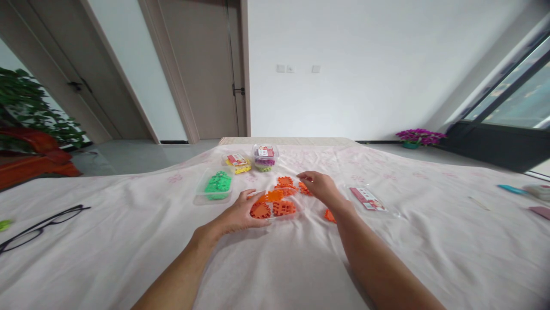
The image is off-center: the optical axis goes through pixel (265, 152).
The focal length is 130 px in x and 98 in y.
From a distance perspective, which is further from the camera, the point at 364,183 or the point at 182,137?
the point at 182,137

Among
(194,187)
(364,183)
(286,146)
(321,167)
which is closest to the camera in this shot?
(194,187)

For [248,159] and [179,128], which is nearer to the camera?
[248,159]

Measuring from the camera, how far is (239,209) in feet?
1.020

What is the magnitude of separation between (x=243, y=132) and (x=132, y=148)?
1666mm

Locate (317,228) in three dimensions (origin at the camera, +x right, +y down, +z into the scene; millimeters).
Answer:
(131, 254, 340)

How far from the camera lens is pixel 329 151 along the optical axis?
820mm

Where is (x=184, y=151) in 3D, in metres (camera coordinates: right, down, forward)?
(-1.184, -0.035, 1.950)

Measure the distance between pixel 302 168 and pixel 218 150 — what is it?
48.5 centimetres

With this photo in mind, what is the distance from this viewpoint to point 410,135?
2033mm

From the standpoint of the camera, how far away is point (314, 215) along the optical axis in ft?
1.238

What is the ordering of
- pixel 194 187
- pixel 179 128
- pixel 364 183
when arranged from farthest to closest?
pixel 179 128 → pixel 364 183 → pixel 194 187

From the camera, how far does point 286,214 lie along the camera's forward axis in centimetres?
36.1

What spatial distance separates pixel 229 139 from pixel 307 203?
0.763m

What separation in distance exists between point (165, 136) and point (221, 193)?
2042 mm

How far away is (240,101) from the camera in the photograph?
1.872 m

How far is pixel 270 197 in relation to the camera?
16.36 inches

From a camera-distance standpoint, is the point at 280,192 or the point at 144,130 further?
the point at 144,130

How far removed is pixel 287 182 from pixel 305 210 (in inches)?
5.71

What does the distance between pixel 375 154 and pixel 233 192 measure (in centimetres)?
87.6

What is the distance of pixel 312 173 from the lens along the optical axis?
0.367m

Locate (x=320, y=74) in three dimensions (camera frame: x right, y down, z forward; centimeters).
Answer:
(62.8, -119.6, 153.2)

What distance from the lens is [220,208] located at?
1.320ft
